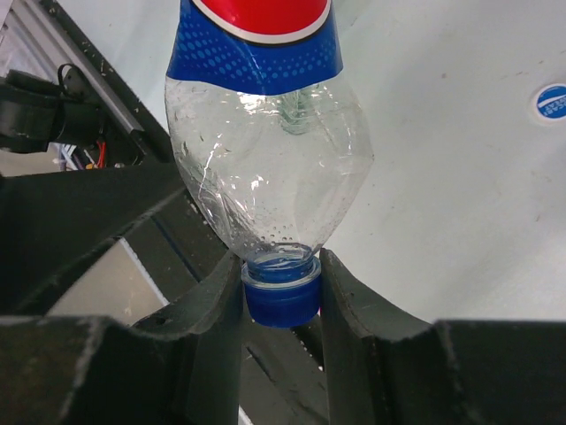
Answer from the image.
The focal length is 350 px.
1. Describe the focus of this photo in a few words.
Mostly sharp, with blurry gripper parts up close.
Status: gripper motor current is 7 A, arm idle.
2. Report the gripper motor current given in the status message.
The gripper motor current is 7 A.
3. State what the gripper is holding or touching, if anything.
The gripper is holding a clear plastic bottle by its blue cap end.
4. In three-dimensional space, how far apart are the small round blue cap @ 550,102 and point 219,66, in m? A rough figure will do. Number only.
0.29
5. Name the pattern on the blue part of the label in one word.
Dots
